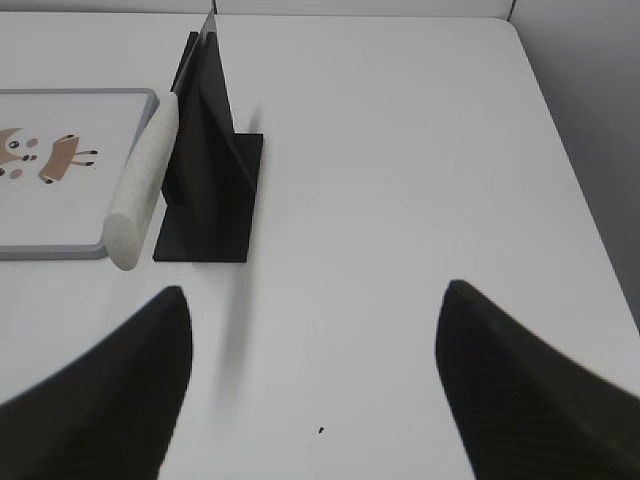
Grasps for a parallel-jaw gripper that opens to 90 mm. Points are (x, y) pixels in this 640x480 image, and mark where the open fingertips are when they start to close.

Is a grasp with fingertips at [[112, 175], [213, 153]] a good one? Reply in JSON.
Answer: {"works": true}

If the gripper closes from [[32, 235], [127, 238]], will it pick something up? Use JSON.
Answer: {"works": false, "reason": "finger_hits_object"}

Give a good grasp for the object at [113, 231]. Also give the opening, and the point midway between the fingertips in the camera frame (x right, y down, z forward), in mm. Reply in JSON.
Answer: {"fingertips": [[117, 175], [201, 178]], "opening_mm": 53, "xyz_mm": [-102, -28, 308]}

